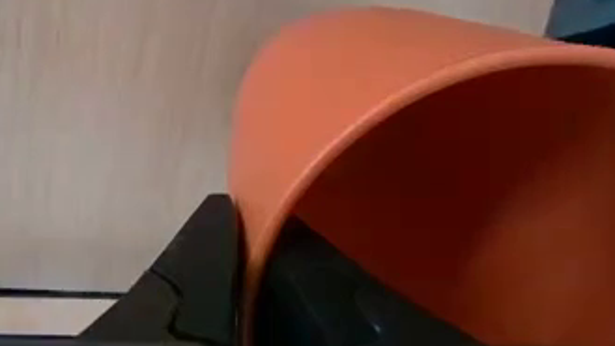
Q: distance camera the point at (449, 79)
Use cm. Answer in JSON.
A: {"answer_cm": 8.3}
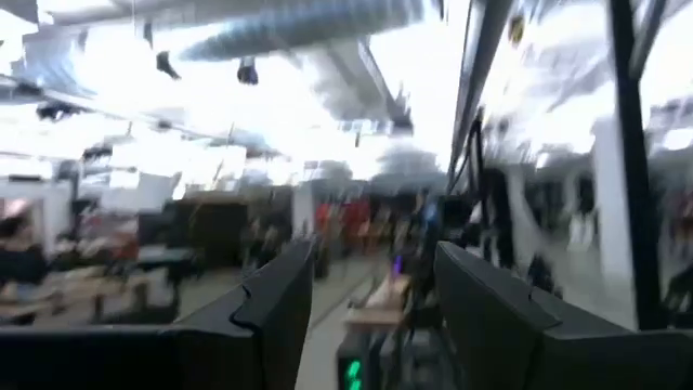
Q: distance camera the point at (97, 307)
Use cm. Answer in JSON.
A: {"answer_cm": 319.1}
